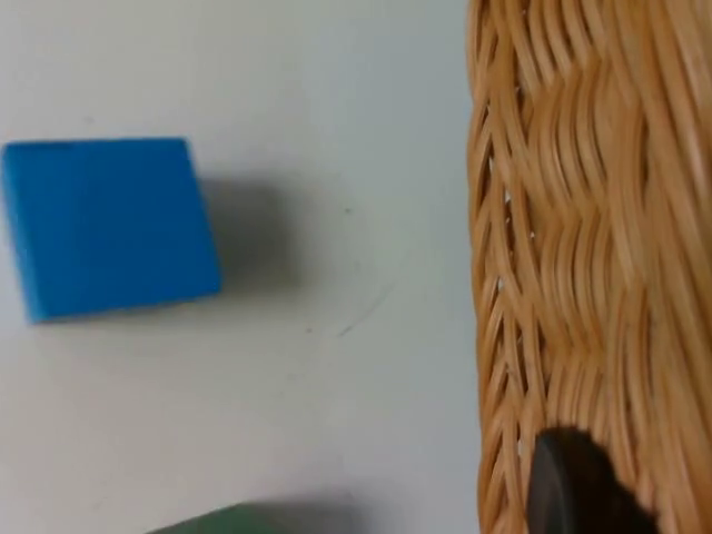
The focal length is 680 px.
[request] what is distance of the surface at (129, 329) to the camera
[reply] 247 millimeters
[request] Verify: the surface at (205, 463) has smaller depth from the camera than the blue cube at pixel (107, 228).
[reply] no
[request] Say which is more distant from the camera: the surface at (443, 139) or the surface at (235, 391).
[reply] the surface at (443, 139)
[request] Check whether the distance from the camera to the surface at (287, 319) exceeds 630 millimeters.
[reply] no
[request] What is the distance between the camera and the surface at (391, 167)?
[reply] 312 millimeters
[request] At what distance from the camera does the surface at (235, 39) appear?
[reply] 281 millimeters
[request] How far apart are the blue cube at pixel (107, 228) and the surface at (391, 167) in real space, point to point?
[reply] 149 millimeters
